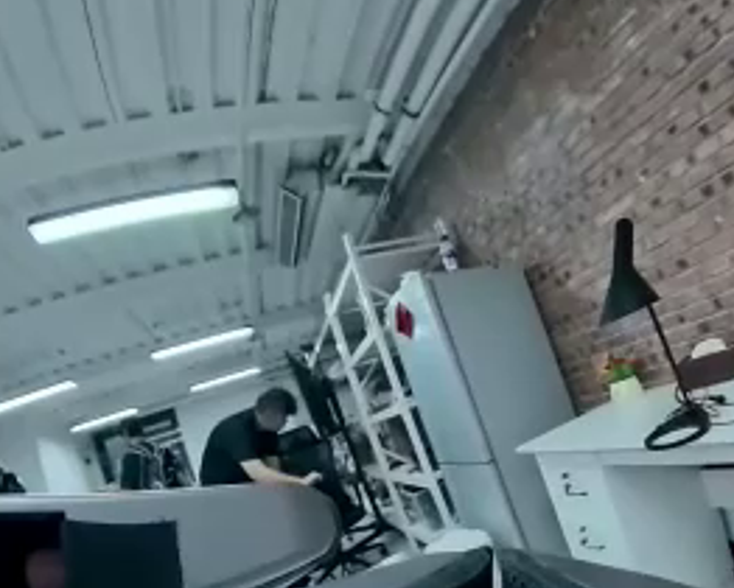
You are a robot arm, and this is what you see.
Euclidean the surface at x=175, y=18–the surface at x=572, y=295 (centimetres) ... 207
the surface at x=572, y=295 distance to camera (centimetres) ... 160
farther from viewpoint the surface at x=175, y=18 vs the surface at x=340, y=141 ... surface at x=340, y=141
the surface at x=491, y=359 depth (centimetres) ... 160
